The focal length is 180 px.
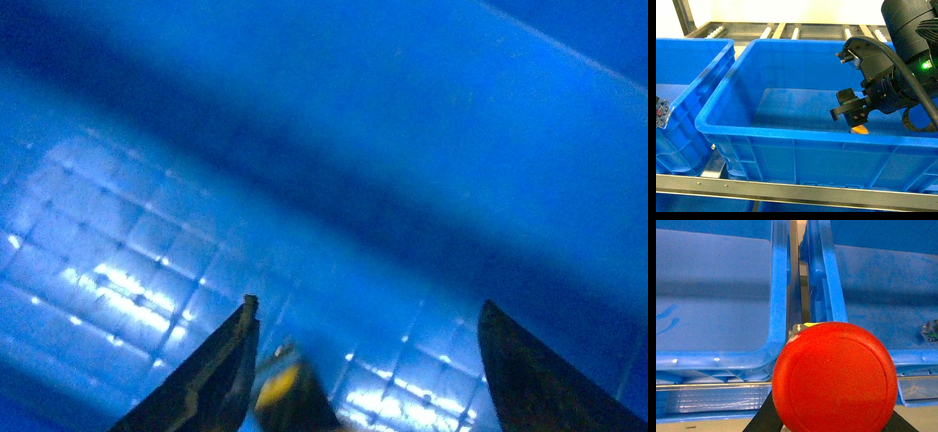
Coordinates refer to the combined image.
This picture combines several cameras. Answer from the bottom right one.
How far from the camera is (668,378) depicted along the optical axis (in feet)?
0.727

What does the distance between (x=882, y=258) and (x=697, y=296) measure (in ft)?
1.361

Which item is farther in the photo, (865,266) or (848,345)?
(865,266)

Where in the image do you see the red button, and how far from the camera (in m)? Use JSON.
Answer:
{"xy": [834, 376], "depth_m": 0.055}

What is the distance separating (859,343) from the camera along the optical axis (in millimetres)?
60

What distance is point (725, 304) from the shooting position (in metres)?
0.322

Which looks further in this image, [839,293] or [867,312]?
[867,312]

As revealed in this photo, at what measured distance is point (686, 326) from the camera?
0.976 ft

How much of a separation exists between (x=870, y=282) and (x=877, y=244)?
103 mm

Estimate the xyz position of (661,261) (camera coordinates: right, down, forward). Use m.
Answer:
(-0.265, -0.136, 0.336)

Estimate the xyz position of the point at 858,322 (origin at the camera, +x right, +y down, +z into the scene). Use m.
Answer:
(0.114, -0.020, 0.360)

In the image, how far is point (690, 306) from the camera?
31.2 cm

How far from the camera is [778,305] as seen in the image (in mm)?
160

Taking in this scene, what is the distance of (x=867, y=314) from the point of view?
37.1cm

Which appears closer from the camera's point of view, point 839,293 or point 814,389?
point 814,389

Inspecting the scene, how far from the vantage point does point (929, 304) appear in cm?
41.0

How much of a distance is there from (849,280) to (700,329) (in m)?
0.311

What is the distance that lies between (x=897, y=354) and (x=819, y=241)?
0.146 metres
